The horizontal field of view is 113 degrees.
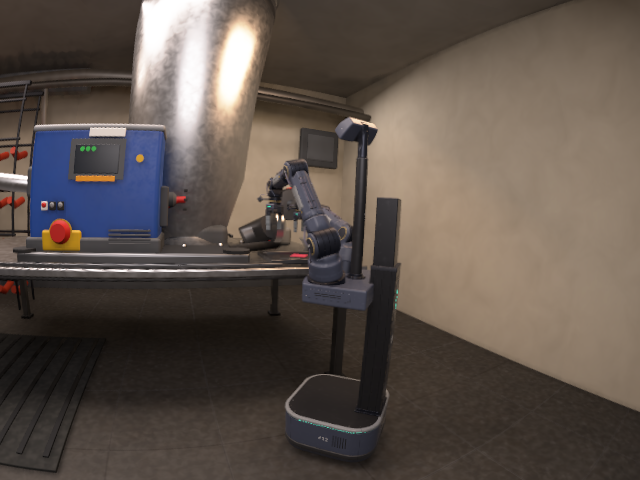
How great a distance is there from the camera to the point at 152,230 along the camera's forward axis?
5.392 feet

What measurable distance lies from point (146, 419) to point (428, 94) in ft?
13.056

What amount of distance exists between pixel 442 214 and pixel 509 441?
236.5 cm

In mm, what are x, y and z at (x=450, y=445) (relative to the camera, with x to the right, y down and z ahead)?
(700, 1103, 1400)

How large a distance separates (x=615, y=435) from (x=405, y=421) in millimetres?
1405

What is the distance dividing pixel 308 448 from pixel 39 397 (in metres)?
1.661

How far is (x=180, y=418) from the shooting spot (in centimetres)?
153.0

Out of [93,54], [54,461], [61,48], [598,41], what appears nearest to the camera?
[54,461]

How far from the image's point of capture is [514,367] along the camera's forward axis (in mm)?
2241

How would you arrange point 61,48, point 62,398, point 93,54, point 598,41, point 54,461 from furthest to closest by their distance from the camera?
point 93,54
point 61,48
point 598,41
point 62,398
point 54,461

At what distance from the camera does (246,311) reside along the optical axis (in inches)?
141.01

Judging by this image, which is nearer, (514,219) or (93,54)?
(514,219)

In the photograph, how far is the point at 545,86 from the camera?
6.625 ft

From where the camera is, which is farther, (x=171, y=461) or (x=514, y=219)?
(x=514, y=219)

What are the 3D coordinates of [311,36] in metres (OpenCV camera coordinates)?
(-0.093, -2.235, 3.079)

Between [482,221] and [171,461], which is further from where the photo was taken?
[482,221]

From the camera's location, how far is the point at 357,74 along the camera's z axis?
160.67 inches

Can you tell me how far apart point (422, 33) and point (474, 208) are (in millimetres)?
1892

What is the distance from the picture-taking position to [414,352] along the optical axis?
2.658 m

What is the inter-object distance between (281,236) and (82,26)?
10.509 feet

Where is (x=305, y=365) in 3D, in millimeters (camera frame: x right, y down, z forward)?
(-112, 969, 2374)

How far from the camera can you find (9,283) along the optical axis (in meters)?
2.601

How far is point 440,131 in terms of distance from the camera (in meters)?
3.222
